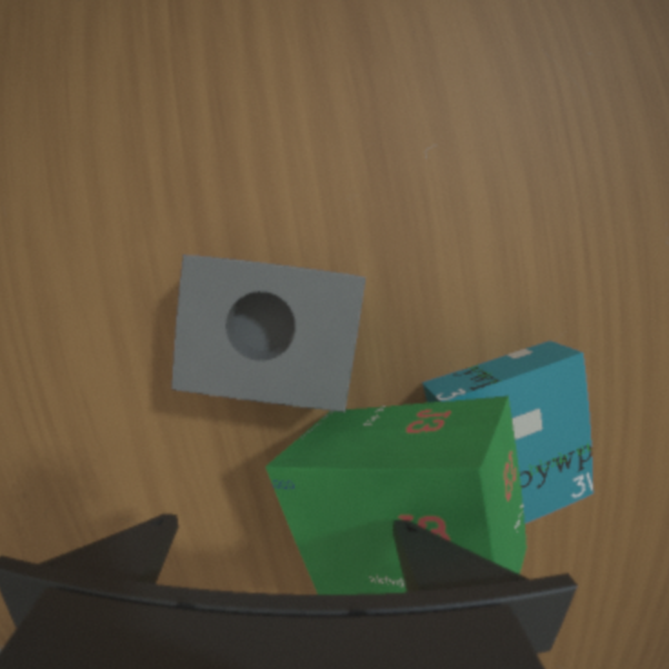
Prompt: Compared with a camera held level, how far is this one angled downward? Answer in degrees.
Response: 80

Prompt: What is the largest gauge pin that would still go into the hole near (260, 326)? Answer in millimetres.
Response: 23

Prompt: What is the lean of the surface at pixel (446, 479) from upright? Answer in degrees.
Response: 55

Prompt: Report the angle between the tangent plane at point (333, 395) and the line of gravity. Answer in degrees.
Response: 90

